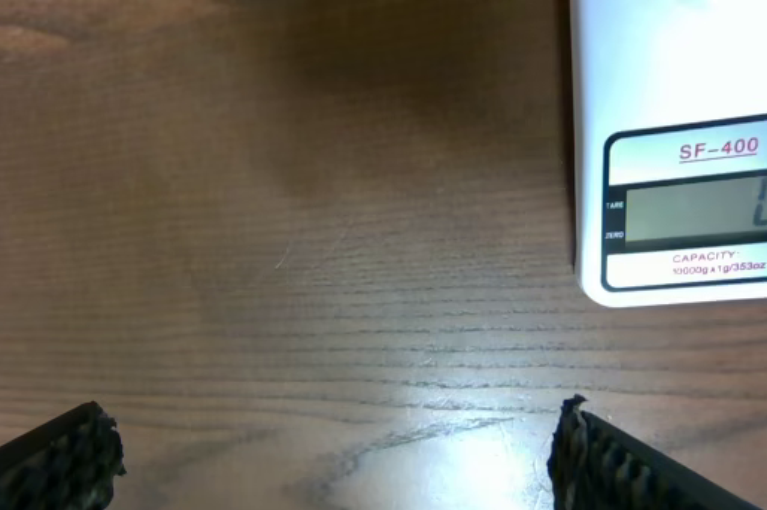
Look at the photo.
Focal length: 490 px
[request] I need to know whether the scale located at [694, 67] is less than 7 cm from the hand's fingertips. Answer in JSON.
[reply] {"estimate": false}
[request] I need to know whether the display located at [749, 203] is less than 7 cm from the hand's fingertips. Answer in JSON.
[reply] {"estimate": false}
